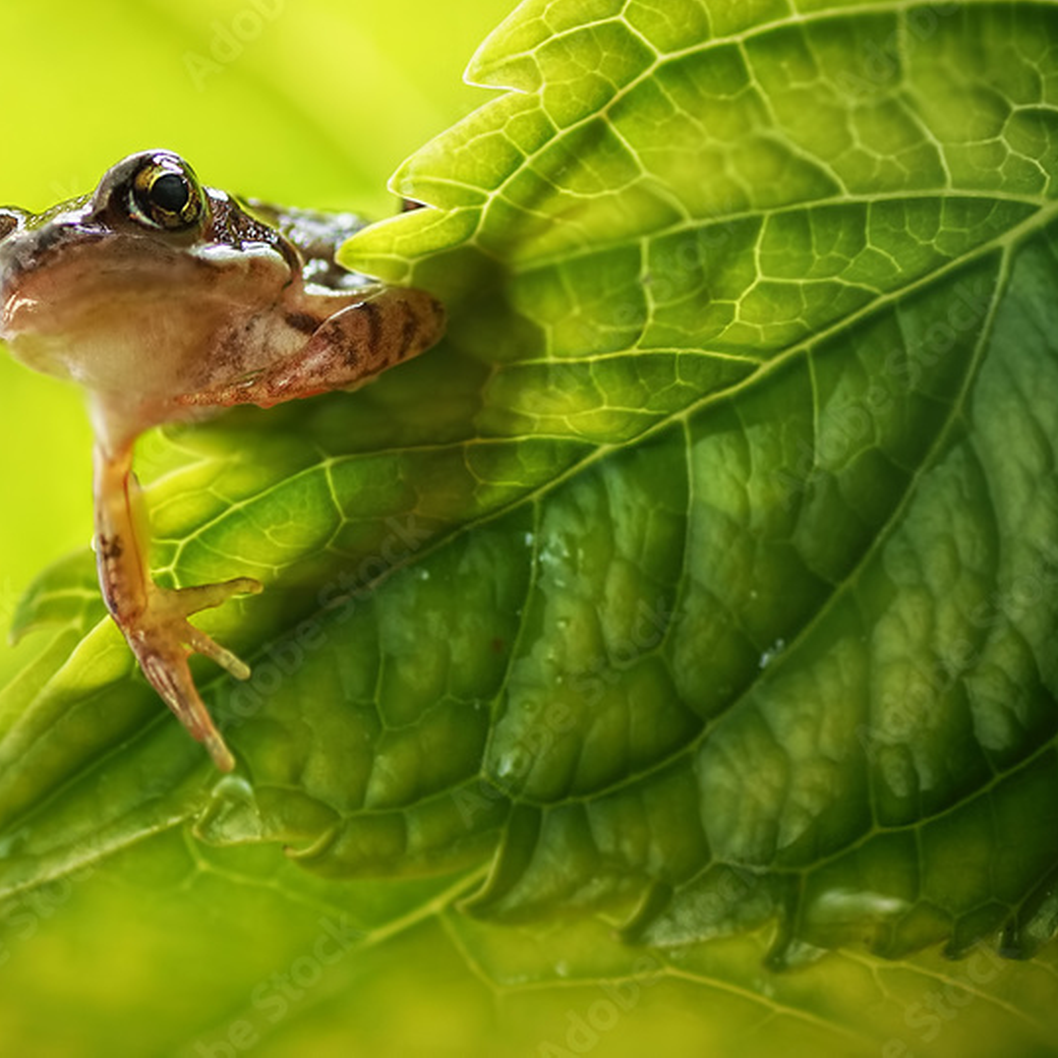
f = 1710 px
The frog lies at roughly 7.9 centimeters from the camera.
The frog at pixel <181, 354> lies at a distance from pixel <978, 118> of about 3.6 centimeters.
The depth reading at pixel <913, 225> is 6.6 centimeters.
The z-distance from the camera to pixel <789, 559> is 6.7 centimeters.
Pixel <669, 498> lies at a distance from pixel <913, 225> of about 1.4 centimeters.
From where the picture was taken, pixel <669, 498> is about 6.7 centimeters away.
